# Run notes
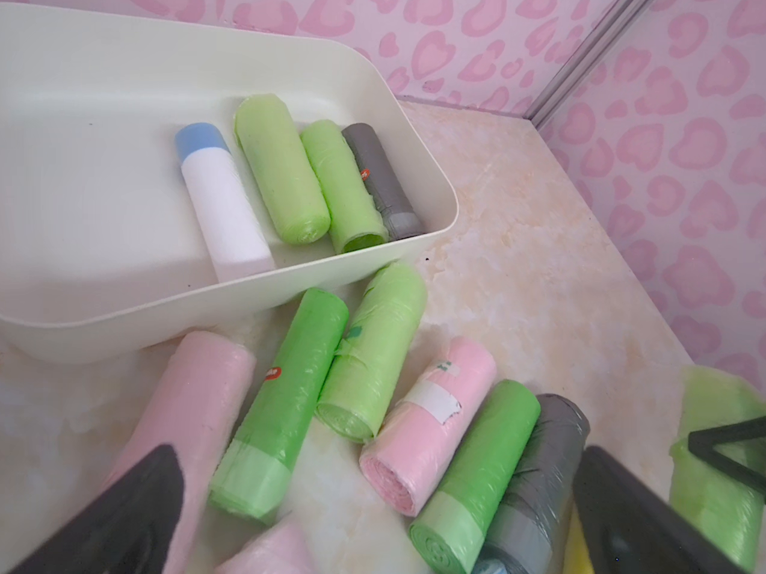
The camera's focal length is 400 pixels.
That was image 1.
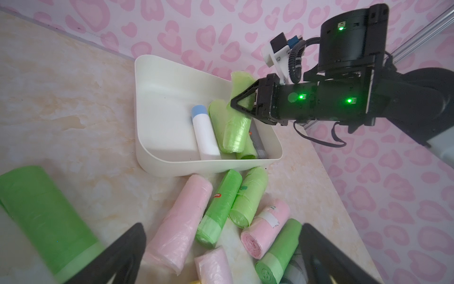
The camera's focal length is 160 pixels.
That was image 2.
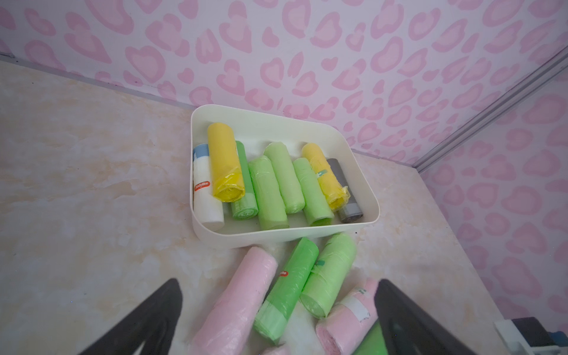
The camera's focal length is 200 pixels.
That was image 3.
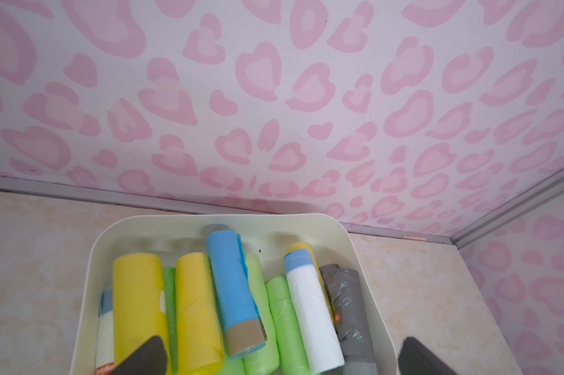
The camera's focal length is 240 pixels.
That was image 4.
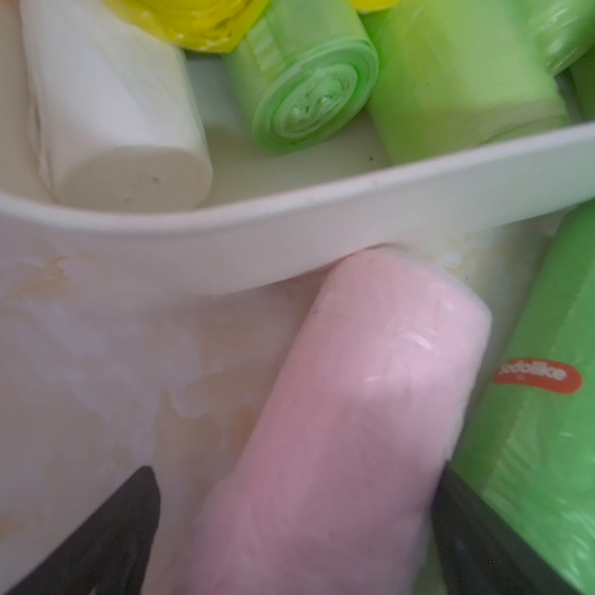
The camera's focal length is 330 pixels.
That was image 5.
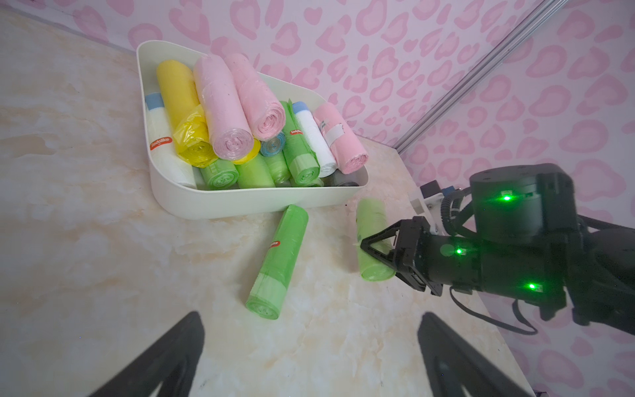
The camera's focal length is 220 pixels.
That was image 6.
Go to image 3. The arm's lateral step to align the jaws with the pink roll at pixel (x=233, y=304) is 2.2 inches to the left.
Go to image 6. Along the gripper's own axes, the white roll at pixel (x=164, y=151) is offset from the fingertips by 7.0 inches to the left, 0.5 inches up and 8.0 inches forward.
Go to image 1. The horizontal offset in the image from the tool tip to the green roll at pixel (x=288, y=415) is 2.2 inches to the left.
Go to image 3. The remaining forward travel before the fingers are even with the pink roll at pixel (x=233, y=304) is 3.6 inches.
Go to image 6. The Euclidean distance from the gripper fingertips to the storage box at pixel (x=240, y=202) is 8.2 inches.
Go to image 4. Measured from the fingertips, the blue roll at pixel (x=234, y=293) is 8.0 inches away.
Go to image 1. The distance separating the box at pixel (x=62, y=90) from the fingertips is 16.1 inches.
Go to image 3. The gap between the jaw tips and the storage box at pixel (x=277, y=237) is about 9.0 inches.
